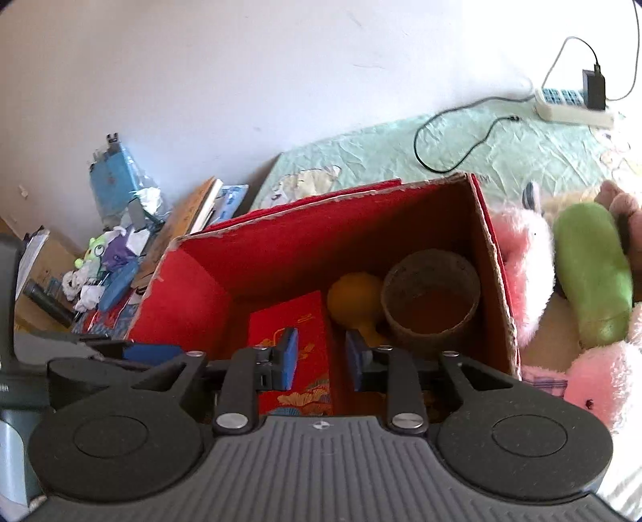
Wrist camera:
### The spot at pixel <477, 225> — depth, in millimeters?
Approximately 178mm.

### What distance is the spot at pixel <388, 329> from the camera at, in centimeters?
Approximately 25.4cm.

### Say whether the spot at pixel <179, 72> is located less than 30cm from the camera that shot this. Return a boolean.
False

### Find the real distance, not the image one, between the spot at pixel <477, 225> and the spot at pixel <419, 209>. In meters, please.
Approximately 0.052m.

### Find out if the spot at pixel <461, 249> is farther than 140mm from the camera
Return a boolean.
True

